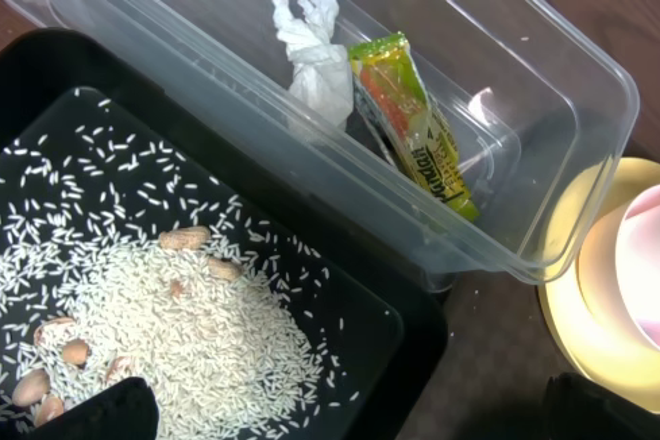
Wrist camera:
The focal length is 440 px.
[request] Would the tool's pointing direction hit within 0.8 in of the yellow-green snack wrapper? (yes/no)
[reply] no
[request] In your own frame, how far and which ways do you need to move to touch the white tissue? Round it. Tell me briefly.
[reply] Go 1 in to the left, 2 in up and 8 in forward.
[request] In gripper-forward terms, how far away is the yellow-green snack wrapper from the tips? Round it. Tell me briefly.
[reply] Close to 9 in.
